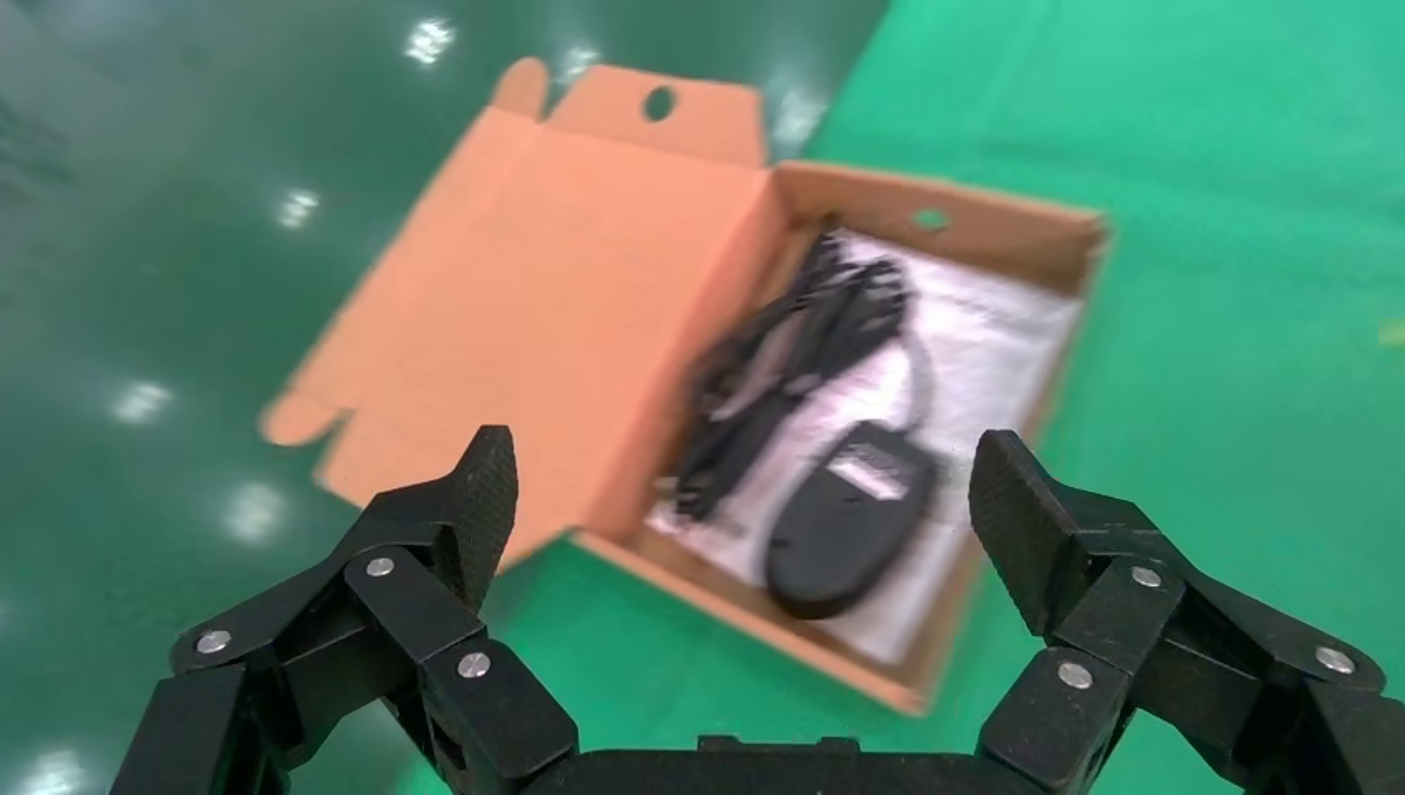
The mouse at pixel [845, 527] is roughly 5.7 centimetres across.
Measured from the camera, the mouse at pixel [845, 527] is 34.6 centimetres away.
